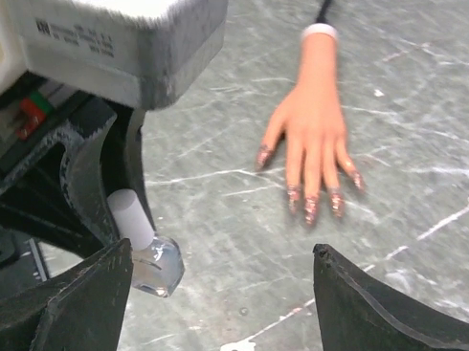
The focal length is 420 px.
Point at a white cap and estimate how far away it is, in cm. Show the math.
Position in the image: (129, 215)
Edge pixels: (117, 191), (144, 247)
Size in the image = √((144 - 117)² + (247 - 191)²) = 62 px
True size ≈ 3.2 cm
Depth = focal length · true size / size in the image = 420 · 3.2 / 62 = 21.7 cm
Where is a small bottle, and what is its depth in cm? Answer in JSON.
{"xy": [154, 249], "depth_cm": 21.7}
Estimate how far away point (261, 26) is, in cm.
59.7
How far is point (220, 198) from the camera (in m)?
0.440
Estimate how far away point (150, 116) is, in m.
0.502
